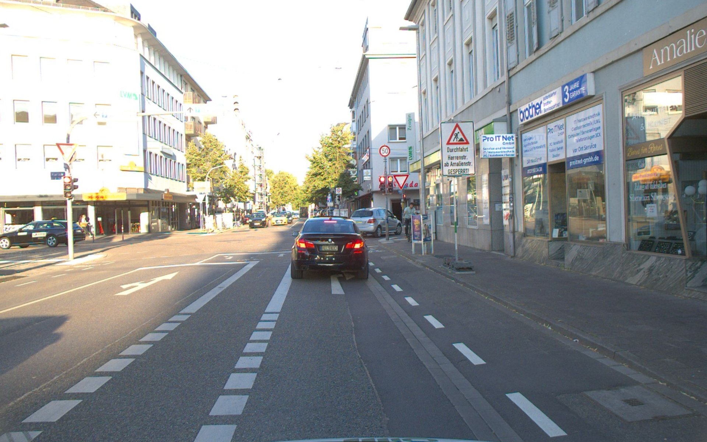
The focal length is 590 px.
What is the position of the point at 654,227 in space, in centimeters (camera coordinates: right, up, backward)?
(534, -17, -1075)

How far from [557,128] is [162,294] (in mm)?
9287

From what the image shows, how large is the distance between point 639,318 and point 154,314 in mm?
7001

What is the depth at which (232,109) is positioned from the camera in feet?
85.7

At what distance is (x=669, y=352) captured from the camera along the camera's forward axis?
18.9 ft

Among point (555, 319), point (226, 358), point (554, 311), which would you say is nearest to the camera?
point (226, 358)

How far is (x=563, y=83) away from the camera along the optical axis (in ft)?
42.9

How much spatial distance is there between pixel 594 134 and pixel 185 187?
5762 centimetres

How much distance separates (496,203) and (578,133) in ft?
21.0

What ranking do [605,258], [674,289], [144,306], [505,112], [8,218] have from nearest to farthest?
[674,289] < [144,306] < [605,258] < [505,112] < [8,218]

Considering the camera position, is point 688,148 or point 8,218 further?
point 8,218

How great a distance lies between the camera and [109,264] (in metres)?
21.6

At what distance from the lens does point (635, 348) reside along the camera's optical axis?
6008 mm

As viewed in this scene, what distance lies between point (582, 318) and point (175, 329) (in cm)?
537

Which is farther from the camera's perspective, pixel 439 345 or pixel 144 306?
pixel 144 306

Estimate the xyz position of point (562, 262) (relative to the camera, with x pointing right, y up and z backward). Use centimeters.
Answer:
(456, -97, -1333)

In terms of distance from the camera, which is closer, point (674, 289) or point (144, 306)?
point (674, 289)

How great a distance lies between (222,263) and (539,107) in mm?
10741

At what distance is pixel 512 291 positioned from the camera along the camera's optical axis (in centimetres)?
1022

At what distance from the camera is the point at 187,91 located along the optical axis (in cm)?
6766

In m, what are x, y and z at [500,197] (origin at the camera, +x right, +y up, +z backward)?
(4.50, 0.61, -18.98)

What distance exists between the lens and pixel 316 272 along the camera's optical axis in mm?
14113

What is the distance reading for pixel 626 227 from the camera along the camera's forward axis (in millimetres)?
10772
